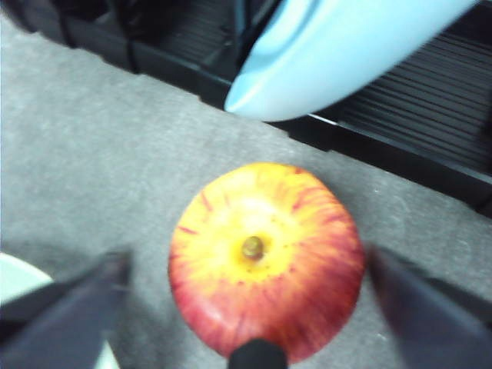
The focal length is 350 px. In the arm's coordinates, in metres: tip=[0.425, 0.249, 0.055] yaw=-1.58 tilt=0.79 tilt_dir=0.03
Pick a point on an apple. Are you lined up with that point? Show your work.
Apple: at (265, 258)
Spot straight below the gripper: (251, 250)
Gap right in the image ~ 0.005 m
Gap up in the image ~ -0.008 m
Image right, in the arm's axes = (cos(yaw), sin(yaw)) = (cos(-1.58), sin(-1.58)) = (-0.009, -1.000)
Image up, in the arm's axes = (-sin(yaw), cos(yaw)) = (1.000, -0.009)
Move = gap right * image right + gap up * image up = 0.005 * (-0.009, -1.000) + (-0.008) * (1.000, -0.009) = (-0.008, -0.005) m
Target = tip + move = (0.425, 0.249) + (-0.008, -0.005) = (0.417, 0.244) m
Distance to move = sqrt((-0.008)**2 + (-0.005)**2) = 0.009 m
Lined up (within 0.02 m)? 0.009 < 0.02, so yes
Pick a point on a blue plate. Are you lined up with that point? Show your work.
Blue plate: at (338, 54)
Spot straight below the gripper: (251, 250)
Gap right in the image ~ 0.021 m
Gap up in the image ~ 0.024 m
Image right, in the arm's axes = (cos(yaw), sin(yaw)) = (cos(-1.58), sin(-1.58)) = (-0.009, -1.000)
Image up, in the arm's axes = (-sin(yaw), cos(yaw)) = (1.000, -0.009)
Move = gap right * image right + gap up * image up = 0.021 * (-0.009, -1.000) + 0.024 * (1.000, -0.009) = (0.024, -0.021) m
Target = tip + move = (0.425, 0.249) + (0.024, -0.021) = (0.449, 0.228) m
Distance to move = sqrt(0.024**2 + (-0.021)**2) = 0.032 m
Lined up (within 0.02 m)? 0.032 >= 0.02, so no
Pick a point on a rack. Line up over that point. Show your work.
Rack: at (415, 123)
Spot straight below the gripper: (251, 250)
Gap right in the image ~ 0.084 m
Gap up in the image ~ 0.073 m
Image right, in the arm's axes = (cos(yaw), sin(yaw)) = (cos(-1.58), sin(-1.58)) = (-0.009, -1.000)
Image up, in the arm's axes = (-sin(yaw), cos(yaw)) = (1.000, -0.009)
Move = gap right * image right + gap up * image up = 0.084 * (-0.009, -1.000) + 0.073 * (1.000, -0.009) = (0.072, -0.085) m
Target = tip + move = (0.425, 0.249) + (0.072, -0.085) = (0.497, 0.164) m
Distance to move = sqrt(0.072**2 + (-0.085)**2) = 0.111 m
Lined up to begin with (within 0.02 m)? 0.111 >= 0.02, so no
